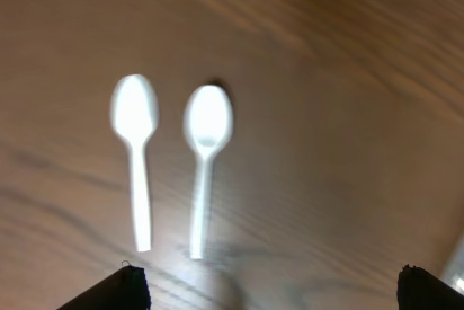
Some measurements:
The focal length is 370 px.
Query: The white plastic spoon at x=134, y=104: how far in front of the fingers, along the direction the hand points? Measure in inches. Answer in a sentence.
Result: To be level with the white plastic spoon at x=134, y=104, the gripper must still advance 10.2 in.
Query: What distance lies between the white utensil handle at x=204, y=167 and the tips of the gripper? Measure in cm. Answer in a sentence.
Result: The distance separating the white utensil handle at x=204, y=167 from the fingertips is 26.5 cm.
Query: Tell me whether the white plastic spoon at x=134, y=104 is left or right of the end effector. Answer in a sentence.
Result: With respect to the fingers, the white plastic spoon at x=134, y=104 is located on the left.
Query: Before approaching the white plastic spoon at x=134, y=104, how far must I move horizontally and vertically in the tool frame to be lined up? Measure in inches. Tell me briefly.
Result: Go 4.9 in left and 1.3 in down.
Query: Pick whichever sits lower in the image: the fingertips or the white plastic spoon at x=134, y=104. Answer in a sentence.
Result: In the image, the fingertips appear lower than the white plastic spoon at x=134, y=104.
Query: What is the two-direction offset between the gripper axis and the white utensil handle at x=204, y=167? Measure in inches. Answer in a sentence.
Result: It's 2.4 in left and 3.6 in down in the gripper's frame.
